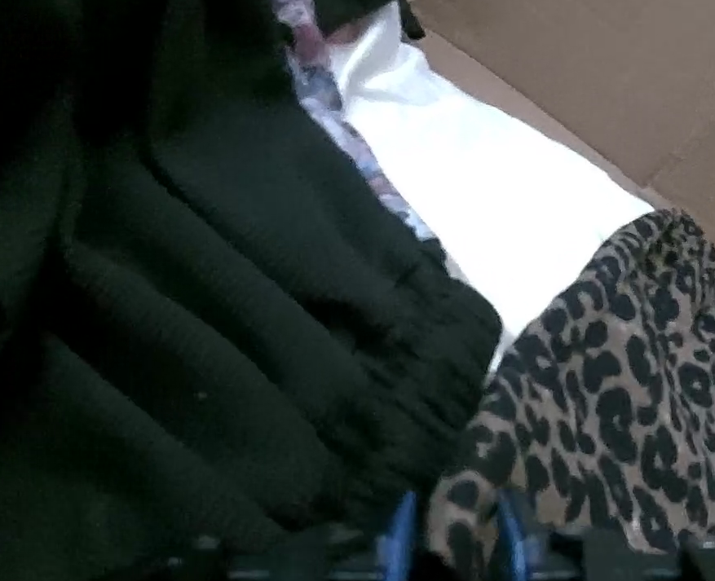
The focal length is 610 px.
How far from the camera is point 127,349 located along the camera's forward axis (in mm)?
120

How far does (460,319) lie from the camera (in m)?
0.192

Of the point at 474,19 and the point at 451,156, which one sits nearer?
the point at 451,156

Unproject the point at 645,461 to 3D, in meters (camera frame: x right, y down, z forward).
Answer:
(0.116, 0.069, 0.221)

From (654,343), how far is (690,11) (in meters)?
0.362

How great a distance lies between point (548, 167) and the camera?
0.390 m

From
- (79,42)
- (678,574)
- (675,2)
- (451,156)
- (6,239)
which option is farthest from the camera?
(675,2)

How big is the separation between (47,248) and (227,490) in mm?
62

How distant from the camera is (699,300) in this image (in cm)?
34.6

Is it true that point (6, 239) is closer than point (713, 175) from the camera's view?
Yes

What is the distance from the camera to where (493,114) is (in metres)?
0.401

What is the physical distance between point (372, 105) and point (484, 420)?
0.660 ft

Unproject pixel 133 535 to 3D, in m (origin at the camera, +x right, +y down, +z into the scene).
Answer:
(-0.045, 0.046, 0.106)

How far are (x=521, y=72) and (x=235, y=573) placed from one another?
20.84 inches

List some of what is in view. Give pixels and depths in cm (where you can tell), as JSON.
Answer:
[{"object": "leopard-print garment", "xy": [695, 414]}, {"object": "white bed sheet", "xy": [509, 175], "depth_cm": 35.1}]

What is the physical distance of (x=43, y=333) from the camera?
11.0 cm

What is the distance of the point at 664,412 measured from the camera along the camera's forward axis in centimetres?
23.1

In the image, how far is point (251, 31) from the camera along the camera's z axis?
7.64 inches
